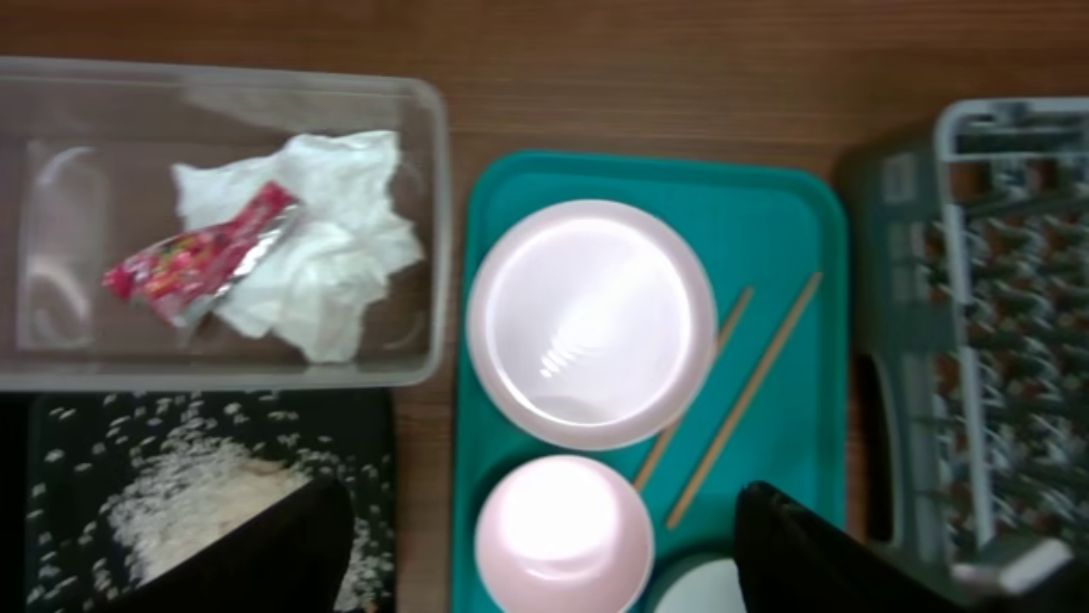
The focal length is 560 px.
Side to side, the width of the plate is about 192 mm.
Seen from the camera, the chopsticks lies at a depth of 441 mm.
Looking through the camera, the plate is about 431 mm away.
